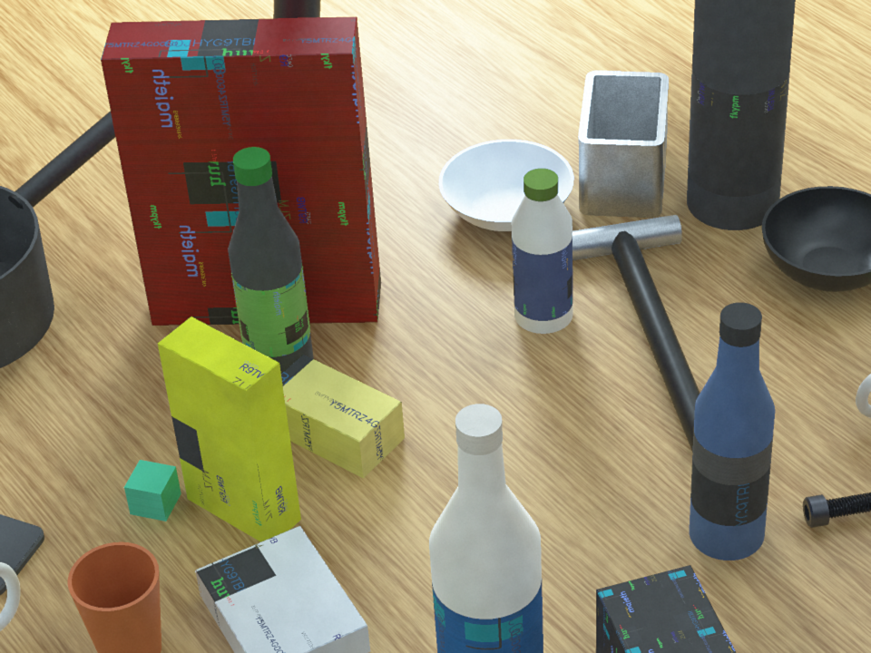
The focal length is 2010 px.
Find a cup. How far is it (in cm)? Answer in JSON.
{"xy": [114, 587], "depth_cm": 154.0}
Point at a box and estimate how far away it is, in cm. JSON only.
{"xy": [281, 600], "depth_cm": 154.0}
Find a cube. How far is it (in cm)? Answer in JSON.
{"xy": [152, 490], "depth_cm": 163.4}
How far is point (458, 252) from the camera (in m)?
1.891
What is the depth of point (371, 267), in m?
1.778
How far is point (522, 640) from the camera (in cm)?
139.0
